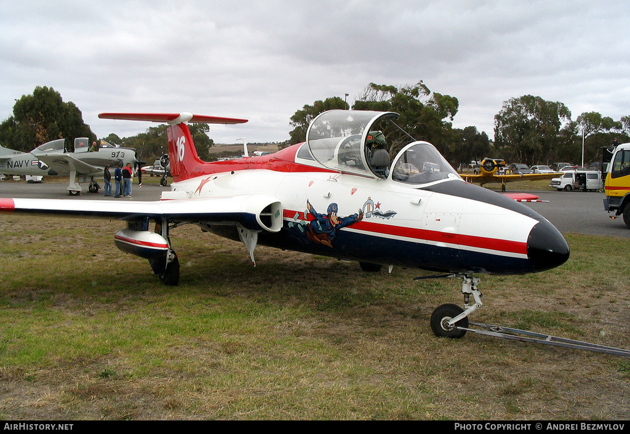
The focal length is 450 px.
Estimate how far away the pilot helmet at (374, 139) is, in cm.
640.6
